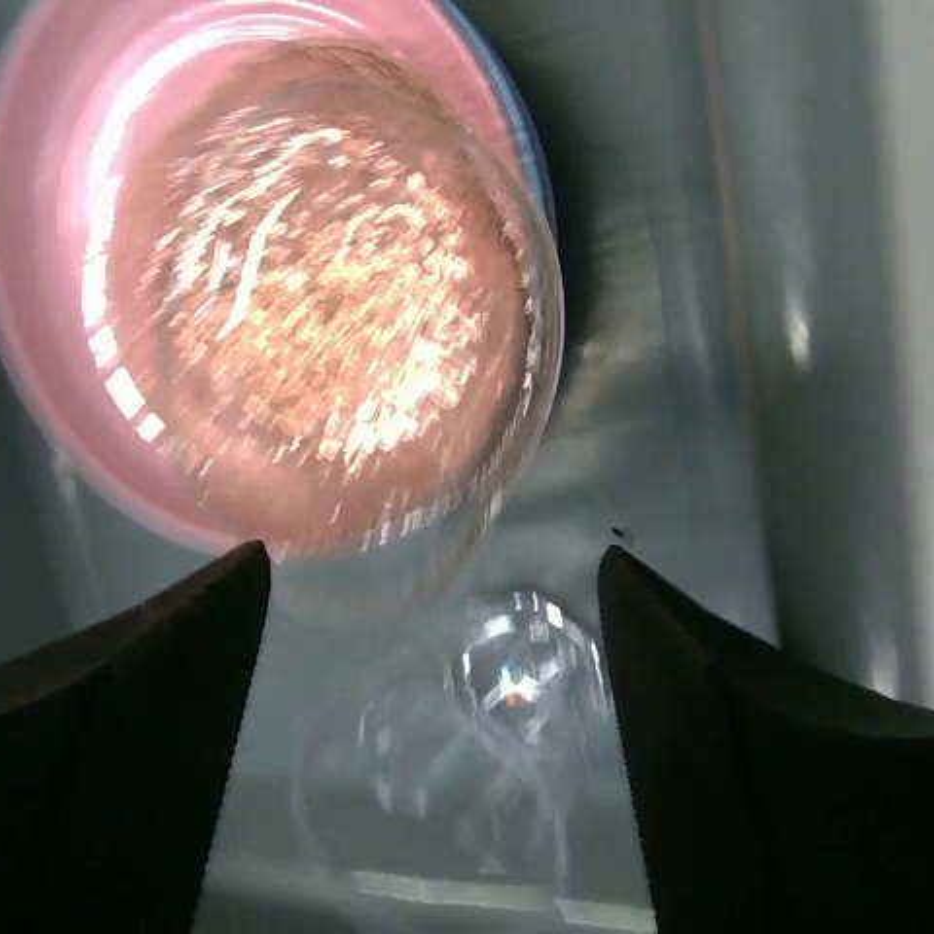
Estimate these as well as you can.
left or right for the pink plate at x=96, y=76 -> It's left for the pink plate.
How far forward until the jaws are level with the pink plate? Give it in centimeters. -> Roughly 16.9 cm ahead of the tips.
